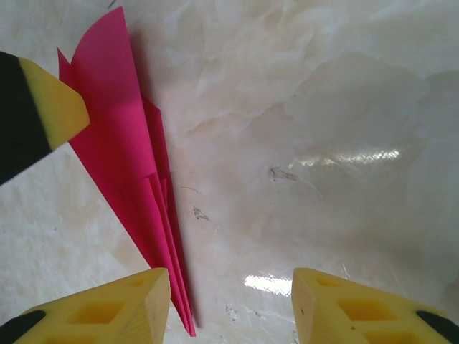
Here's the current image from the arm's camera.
<question>So if I just push forward from here, do I pass within 3 cm of the plane at pixel [122, 165]? (Y/N)</question>
<answer>N</answer>
<question>Say the depth of the plane at pixel [122, 165]. A rough figure will do.</question>
<answer>about 17 cm</answer>
